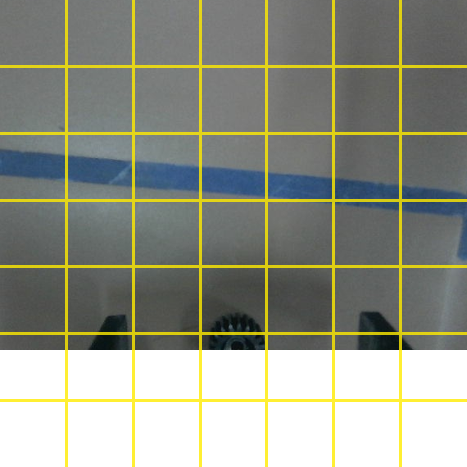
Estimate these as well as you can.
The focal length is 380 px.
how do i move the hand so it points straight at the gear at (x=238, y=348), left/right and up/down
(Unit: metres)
Left by 0.002 meters, down by 0.006 meters
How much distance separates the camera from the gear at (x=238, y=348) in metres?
0.151 meters
